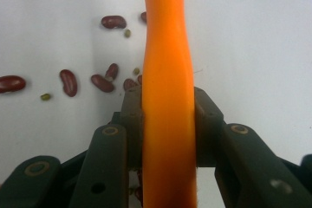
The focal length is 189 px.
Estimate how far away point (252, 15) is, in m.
0.179
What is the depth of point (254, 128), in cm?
17.5
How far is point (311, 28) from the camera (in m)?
0.218
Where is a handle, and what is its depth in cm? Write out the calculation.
Position in the image: (167, 65)
Edge pixels: (141, 104), (194, 103)
Size in the image = √((194 − 141)² + (104 − 103)²) = 53 px
Physical size ≈ 2.1 cm
Distance from the camera = focal length × physical size / size in the image = 189 × 2.1 / 53 = 7.5 cm
